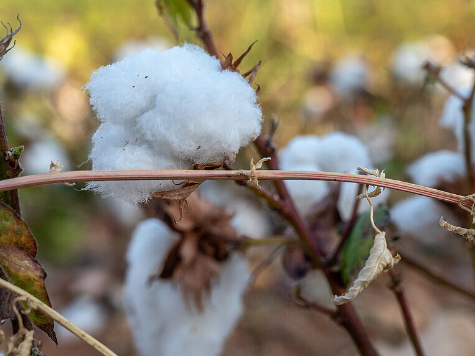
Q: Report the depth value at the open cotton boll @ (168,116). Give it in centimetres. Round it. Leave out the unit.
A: 35
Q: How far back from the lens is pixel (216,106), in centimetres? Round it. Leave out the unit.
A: 35
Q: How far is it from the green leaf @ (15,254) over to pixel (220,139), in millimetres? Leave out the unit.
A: 98
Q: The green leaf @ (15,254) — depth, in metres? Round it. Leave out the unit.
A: 0.35
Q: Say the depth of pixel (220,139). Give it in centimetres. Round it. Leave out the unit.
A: 35
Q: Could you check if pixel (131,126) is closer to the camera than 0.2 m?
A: No
